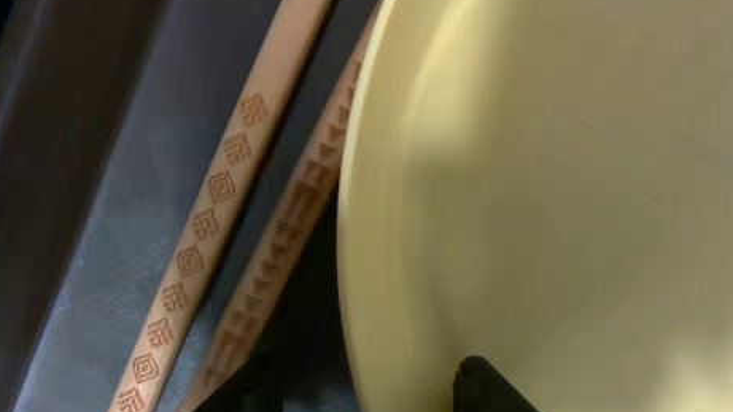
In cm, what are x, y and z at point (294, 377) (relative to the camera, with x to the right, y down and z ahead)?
(-1.3, 3.2, 9.6)

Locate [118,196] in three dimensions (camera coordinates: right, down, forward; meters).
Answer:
(-0.044, -0.002, 0.090)

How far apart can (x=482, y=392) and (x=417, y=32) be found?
60 mm

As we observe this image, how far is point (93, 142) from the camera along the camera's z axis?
8.9 centimetres

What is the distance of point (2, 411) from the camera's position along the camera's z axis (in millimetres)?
96

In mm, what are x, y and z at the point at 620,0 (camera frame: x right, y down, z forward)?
(48, -39, 97)

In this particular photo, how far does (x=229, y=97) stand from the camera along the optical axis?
0.089 metres

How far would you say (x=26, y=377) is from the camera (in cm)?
9.5

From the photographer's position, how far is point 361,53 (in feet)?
0.282

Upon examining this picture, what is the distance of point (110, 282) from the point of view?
0.093 m

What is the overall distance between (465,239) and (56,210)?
7.5 centimetres

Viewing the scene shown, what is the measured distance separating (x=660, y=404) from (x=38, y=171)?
0.420 feet

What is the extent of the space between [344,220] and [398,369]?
3.0 centimetres

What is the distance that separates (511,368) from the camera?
0.346 feet

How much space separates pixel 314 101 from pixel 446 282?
0.043m

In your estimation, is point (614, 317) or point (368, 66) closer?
point (368, 66)

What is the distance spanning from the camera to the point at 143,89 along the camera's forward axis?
0.088 meters

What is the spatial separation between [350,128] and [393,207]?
19 millimetres

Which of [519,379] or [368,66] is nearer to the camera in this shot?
[368,66]

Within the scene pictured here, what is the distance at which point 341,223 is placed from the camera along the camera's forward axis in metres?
0.088
